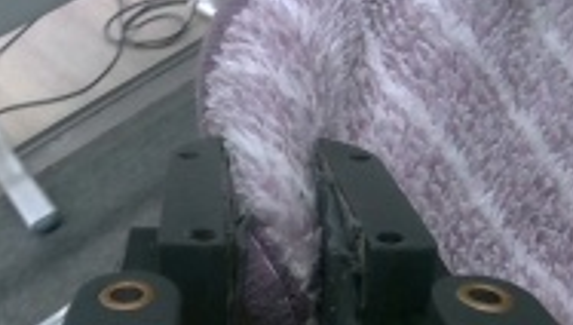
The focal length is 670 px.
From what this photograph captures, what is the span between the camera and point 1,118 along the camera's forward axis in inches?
67.35

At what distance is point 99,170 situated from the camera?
152.3 centimetres

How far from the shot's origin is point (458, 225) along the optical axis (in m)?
0.12

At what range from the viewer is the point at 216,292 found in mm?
75

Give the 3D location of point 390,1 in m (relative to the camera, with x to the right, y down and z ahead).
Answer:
(0.021, -0.033, 0.143)

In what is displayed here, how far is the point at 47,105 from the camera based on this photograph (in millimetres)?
1726

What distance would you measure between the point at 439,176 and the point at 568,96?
0.05 metres

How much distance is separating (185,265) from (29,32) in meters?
2.14

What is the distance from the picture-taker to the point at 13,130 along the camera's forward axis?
167.0cm

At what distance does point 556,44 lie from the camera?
6.01 inches

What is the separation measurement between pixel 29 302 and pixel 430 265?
1.32 metres

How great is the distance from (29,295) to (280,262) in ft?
4.28

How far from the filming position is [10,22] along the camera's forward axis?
1.53 m

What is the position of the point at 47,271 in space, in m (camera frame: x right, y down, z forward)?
(-0.489, 0.222, 1.309)

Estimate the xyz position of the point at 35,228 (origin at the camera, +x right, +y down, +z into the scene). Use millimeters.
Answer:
(-536, 140, 1369)

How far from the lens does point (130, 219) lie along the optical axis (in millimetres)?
1401
